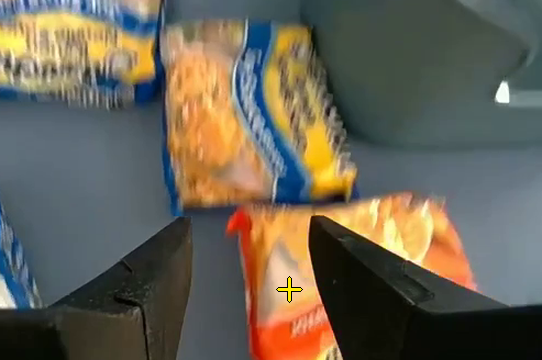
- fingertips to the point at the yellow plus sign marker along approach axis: 3.5 cm
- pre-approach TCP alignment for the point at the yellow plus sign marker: Right by 1.8 cm, then down by 4.7 cm
